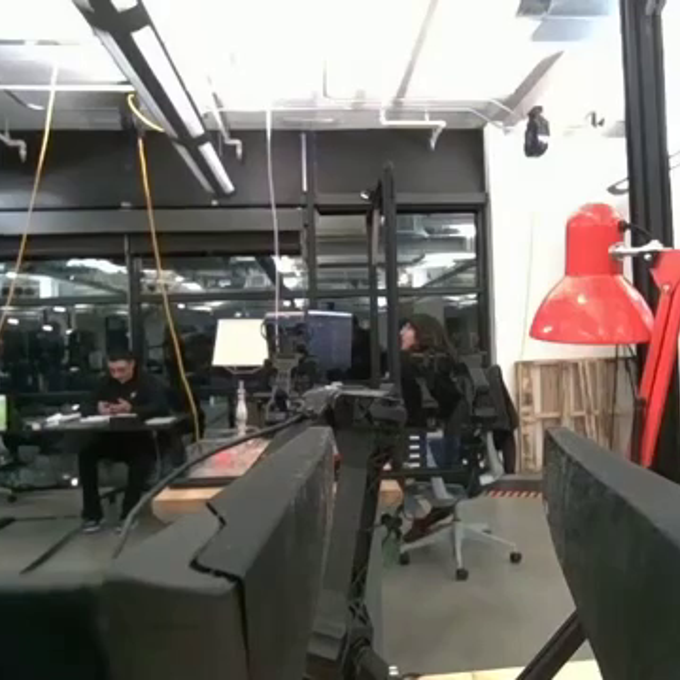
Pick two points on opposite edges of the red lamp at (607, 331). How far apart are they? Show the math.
Actual span ≈ 13.3 cm
Opposite edges: (537, 315), (677, 347)
Span in pixels = √((677 - 537)² + (347 - 315)²) = 144 px
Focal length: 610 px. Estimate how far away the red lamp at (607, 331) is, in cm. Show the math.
Distance from the camera = focal length × actual span / span in pixels = 610 × 13.3 / 144 = 56.3 cm
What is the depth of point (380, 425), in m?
0.702
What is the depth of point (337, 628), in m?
0.625
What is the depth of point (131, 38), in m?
2.261
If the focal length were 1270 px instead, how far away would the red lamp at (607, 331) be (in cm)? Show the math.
Distance from the camera = focal length × actual span / span in pixels = 1270 × 13.3 / 144 = 117.3 cm
